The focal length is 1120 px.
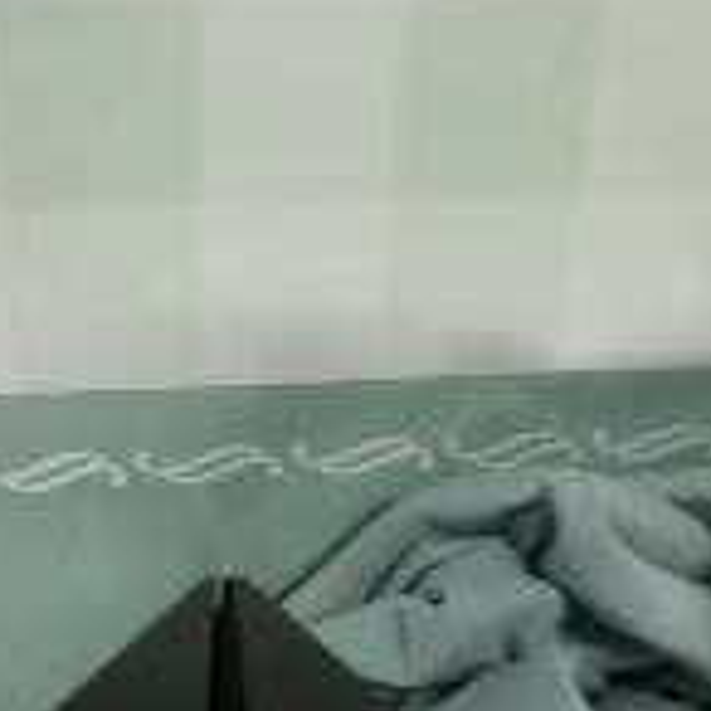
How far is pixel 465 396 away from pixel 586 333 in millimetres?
34

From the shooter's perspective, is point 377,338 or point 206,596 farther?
point 377,338

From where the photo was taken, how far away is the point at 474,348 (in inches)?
11.07

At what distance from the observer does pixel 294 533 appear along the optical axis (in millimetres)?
285

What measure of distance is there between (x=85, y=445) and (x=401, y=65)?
4.49 inches

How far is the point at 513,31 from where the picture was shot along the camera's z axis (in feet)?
0.836

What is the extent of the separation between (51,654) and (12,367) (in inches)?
3.16

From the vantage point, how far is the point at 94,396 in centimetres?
26.0

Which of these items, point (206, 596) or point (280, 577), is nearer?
point (206, 596)

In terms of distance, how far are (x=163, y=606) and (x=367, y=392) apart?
0.077 m

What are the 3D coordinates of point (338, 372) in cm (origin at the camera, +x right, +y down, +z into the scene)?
(-0.4, 0.4, 27.4)

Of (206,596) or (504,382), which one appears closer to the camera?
(206,596)

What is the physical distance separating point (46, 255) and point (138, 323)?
2.7 cm

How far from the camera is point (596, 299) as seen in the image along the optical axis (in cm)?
28.5

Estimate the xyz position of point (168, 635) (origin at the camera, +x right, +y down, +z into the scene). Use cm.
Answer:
(-2.8, 4.2, 16.2)

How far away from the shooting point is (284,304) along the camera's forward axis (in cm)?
26.4

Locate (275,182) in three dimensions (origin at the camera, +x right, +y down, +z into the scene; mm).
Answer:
(-18, -39, 253)

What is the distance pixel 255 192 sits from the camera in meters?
0.252

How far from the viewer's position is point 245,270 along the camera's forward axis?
259mm

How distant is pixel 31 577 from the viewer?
0.889 feet

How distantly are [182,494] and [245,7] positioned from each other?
11.6cm
